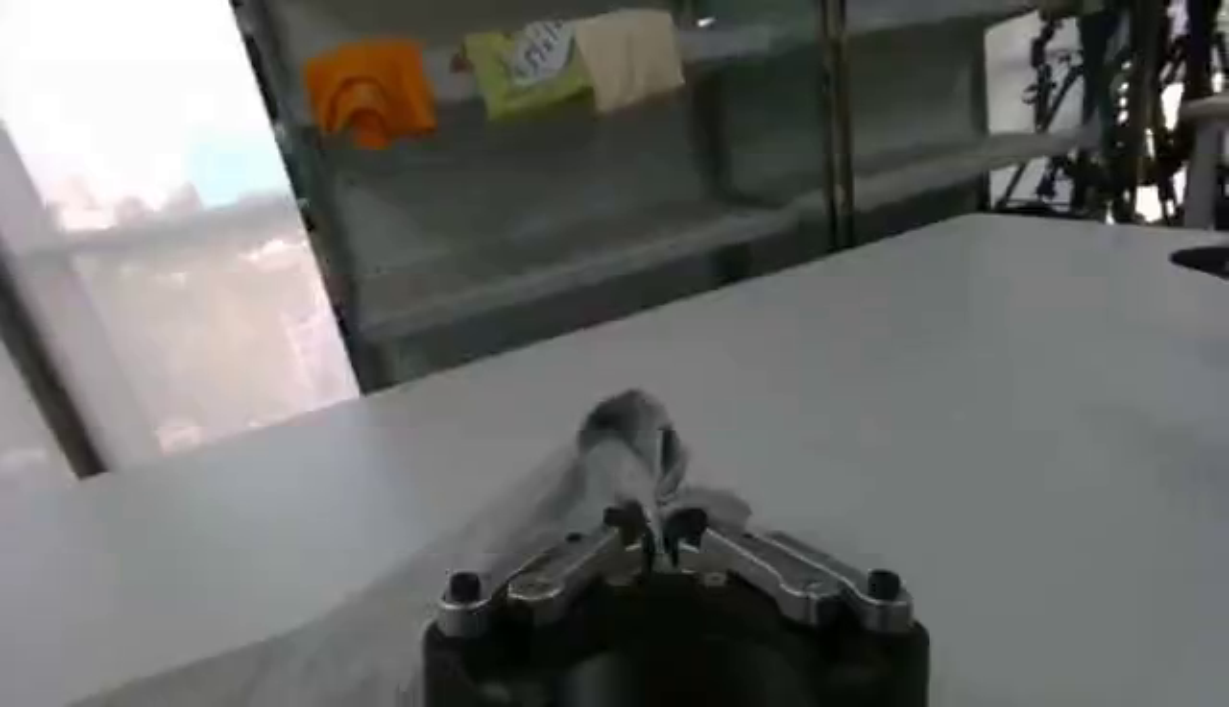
the cloth @ (369, 87) breadth (cm)	18.0
the cloth @ (369, 87) camera distance (cm)	97.6
